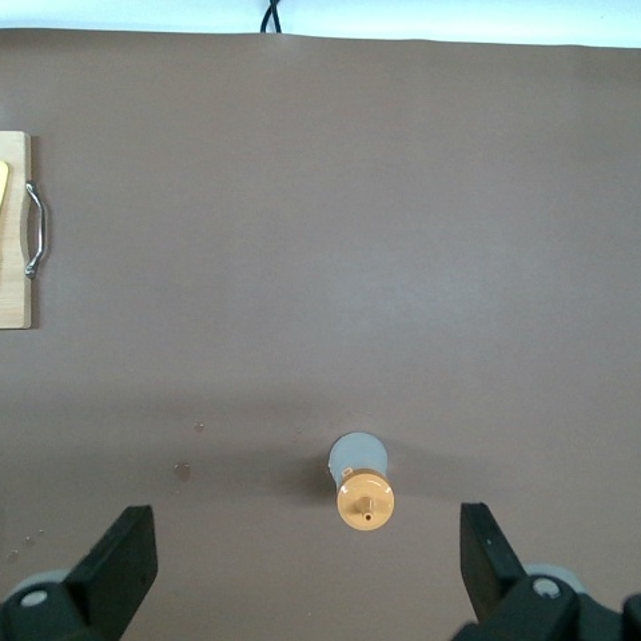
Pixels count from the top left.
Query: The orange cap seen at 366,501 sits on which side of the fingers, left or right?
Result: right
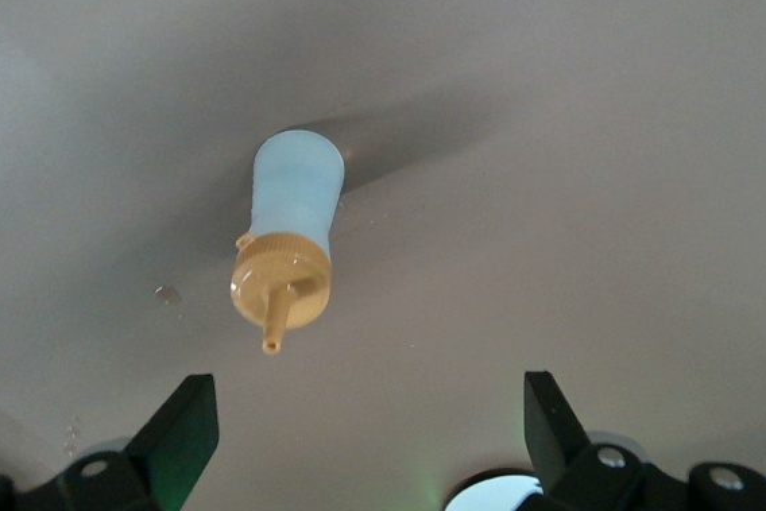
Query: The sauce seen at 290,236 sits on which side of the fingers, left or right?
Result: left
